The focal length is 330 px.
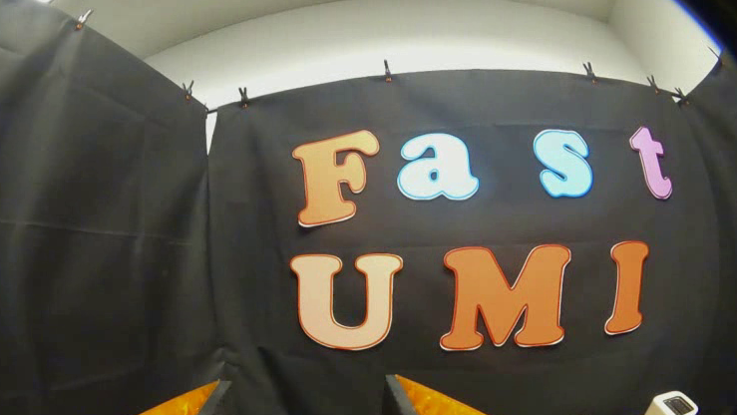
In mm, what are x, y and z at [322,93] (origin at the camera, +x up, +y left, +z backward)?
(483, 150, -1107)

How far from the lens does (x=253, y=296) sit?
0.993 m

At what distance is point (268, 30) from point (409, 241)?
5.780 feet

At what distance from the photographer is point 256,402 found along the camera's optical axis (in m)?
0.897

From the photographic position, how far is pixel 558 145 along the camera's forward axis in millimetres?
856

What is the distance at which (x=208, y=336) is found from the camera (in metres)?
0.908

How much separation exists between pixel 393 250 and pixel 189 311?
0.679 m

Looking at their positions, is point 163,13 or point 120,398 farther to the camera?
point 163,13

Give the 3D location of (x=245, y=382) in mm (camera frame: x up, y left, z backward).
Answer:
(-708, 411, -912)

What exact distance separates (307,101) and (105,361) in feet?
3.757

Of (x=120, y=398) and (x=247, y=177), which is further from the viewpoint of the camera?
(x=247, y=177)

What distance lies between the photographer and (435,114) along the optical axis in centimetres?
95.0

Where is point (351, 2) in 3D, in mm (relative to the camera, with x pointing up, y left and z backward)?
(1482, 16, -1641)

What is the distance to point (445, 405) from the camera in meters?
0.105

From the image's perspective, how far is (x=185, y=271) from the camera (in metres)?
0.882

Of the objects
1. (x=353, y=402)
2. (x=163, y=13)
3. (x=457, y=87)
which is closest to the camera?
(x=353, y=402)

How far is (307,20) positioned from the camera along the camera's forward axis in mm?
1645

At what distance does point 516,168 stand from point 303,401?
104.5 centimetres

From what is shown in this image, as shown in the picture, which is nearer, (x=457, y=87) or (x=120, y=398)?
(x=120, y=398)

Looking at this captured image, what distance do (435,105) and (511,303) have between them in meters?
0.690

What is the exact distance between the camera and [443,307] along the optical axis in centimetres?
78.2

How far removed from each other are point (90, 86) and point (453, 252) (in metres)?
1.124

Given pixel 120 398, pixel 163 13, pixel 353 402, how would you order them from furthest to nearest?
1. pixel 163 13
2. pixel 353 402
3. pixel 120 398
